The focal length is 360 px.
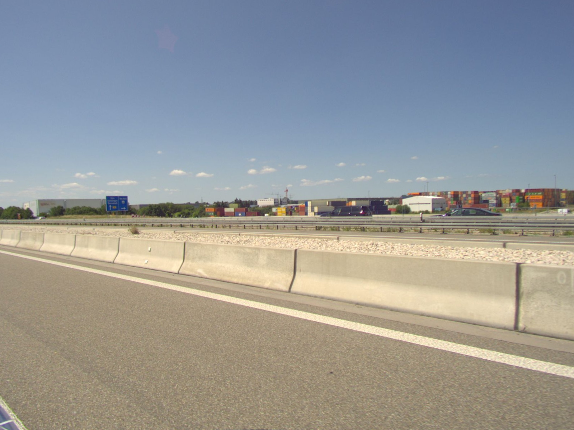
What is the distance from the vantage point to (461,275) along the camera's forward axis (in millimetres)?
5173

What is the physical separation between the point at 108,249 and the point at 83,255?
162 centimetres

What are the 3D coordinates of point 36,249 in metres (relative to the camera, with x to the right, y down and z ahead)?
(-11.45, 1.52, 15.51)

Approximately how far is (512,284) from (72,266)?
429 inches

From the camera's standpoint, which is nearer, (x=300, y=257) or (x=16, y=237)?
(x=300, y=257)

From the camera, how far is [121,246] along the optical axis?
11.1m

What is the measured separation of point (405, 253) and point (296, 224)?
2300cm

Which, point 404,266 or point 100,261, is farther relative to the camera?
point 100,261

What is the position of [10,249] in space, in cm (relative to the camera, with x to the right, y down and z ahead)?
(-1388, 167, 1699)

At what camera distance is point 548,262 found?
5.17m

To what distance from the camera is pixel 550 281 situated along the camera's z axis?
4.60 meters

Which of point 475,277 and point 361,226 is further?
point 361,226

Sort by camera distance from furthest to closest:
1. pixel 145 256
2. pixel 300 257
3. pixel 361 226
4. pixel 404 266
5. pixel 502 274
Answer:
pixel 361 226 → pixel 145 256 → pixel 300 257 → pixel 404 266 → pixel 502 274

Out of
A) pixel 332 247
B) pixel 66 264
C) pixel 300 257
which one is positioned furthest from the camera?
pixel 66 264

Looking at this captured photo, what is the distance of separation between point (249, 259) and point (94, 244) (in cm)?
753

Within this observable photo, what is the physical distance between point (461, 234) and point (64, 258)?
2096 cm

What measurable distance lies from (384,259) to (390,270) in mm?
181

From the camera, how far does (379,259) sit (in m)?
5.89

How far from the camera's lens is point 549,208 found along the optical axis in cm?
3078

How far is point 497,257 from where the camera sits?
18.7 ft

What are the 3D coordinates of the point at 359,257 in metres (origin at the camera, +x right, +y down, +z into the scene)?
(1.20, 0.69, 6.09)

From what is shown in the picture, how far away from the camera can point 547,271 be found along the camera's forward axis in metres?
4.59

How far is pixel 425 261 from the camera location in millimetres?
5437
